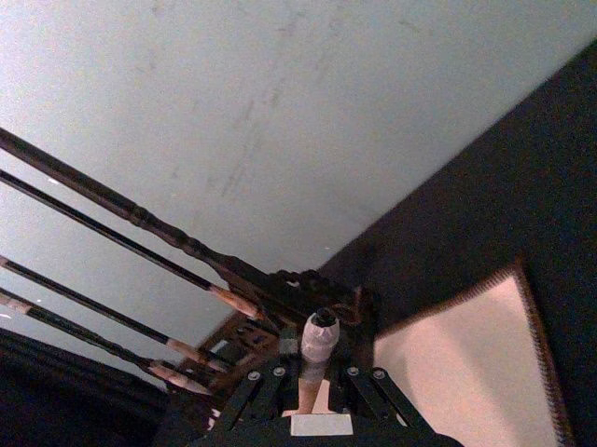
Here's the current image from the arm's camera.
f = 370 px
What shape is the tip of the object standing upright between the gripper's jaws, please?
Tapered, with a rounded end
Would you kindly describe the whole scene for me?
A black gripper reaches in from the bottom of the view, with a pale, dark-tipped object between its jaws. Behind it are a carved dark frame and several long thin rods, and to the right a pale mat with a stitched edge lies on a black surface. A plain, light grey wall with faint marks fills much of the background.
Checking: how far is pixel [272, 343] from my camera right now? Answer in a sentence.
Pixel [272, 343] sits 0.325 m from the camera.
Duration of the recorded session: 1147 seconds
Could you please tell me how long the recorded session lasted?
1147 seconds
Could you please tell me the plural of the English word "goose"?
Geese
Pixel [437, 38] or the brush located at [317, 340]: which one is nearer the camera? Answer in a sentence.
Of pixel [437, 38] and the brush located at [317, 340], nearest the camera position is the brush located at [317, 340].
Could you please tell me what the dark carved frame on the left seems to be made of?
It seems to be made of dark wood.
